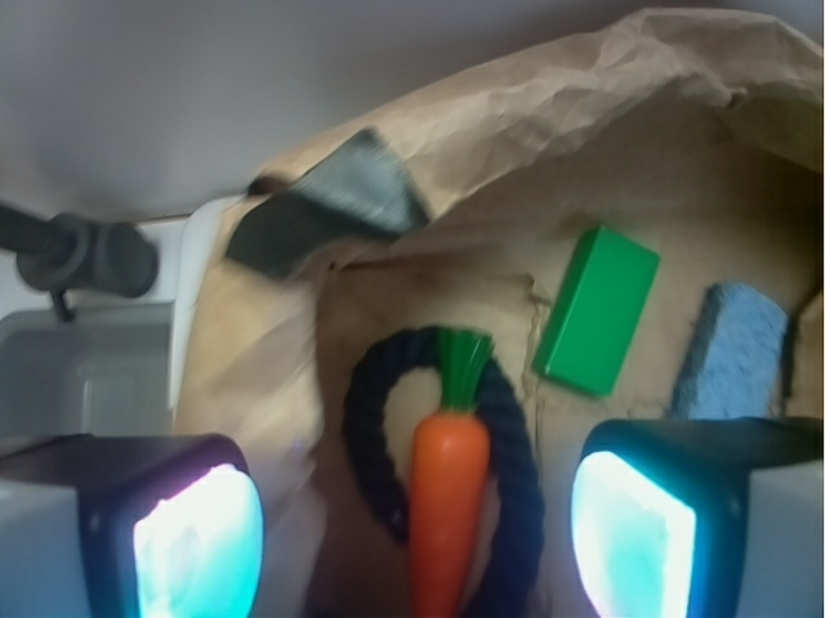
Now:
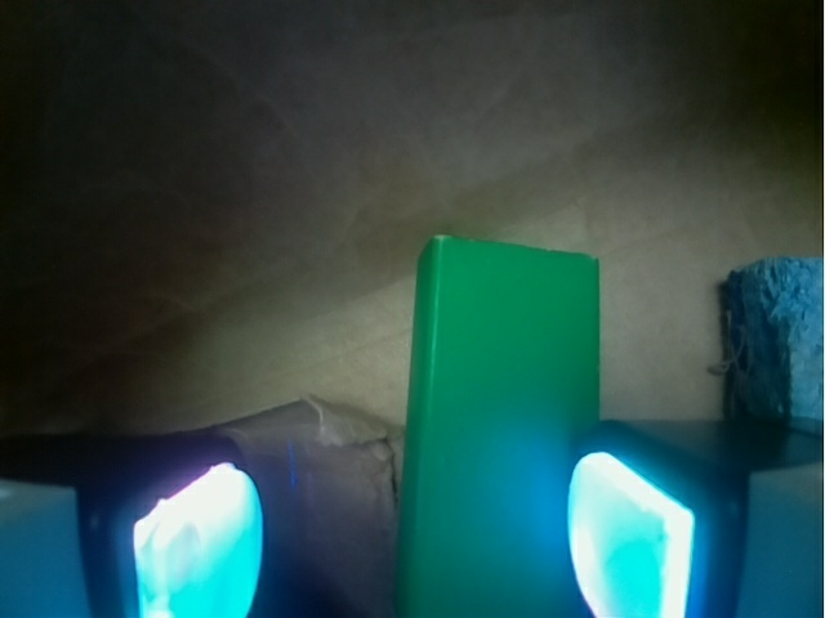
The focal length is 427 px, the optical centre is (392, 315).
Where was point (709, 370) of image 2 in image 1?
[690, 321]
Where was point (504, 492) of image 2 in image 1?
[593, 334]
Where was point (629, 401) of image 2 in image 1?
[651, 322]
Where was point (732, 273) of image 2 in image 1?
[715, 283]
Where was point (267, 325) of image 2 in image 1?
[503, 238]
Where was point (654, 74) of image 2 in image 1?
[716, 188]
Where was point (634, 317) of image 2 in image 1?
[667, 289]
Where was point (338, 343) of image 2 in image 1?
[533, 257]
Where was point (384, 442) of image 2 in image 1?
[543, 305]
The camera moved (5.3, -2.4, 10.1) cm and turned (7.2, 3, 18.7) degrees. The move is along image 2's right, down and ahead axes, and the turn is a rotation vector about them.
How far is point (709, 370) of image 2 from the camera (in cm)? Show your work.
Match in image 1: (690, 321)
Lens distortion: too large to triangulate
Depth by eye ~ 7.3 cm
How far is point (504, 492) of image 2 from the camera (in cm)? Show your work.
Match in image 1: (593, 334)
Lens distortion: small
Corrected for the turn = (593, 334) rotated by (-7.2, -3, -18.7) degrees = (572, 325)
Shift in y = 325 - 492 = -167 px
Pixels from centre = 325 - 315 = 10 px
Depth = (focal length * move down - pixels from centre * move ahead) / shift = (427 * (-2.4) - 10 * 10.1) / (-167) = (-1024.8 - 101) / (-167) = -1125.8 / (-167) = 6.7 cm
